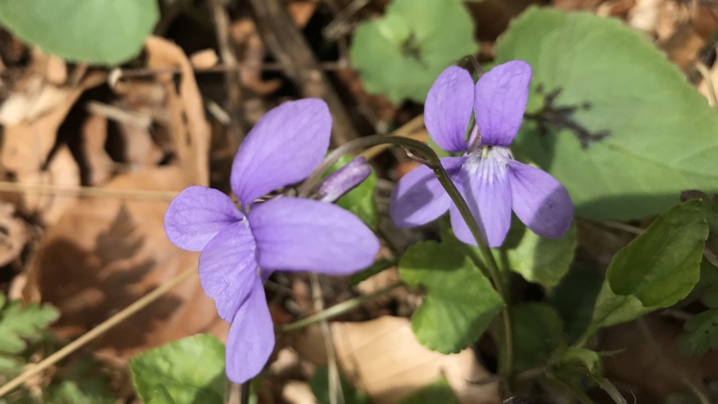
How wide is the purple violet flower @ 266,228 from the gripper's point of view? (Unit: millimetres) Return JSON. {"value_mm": 16}
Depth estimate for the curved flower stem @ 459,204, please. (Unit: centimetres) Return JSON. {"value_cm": 6.6}
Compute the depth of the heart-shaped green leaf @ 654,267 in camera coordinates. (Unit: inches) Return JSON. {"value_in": 2.7}
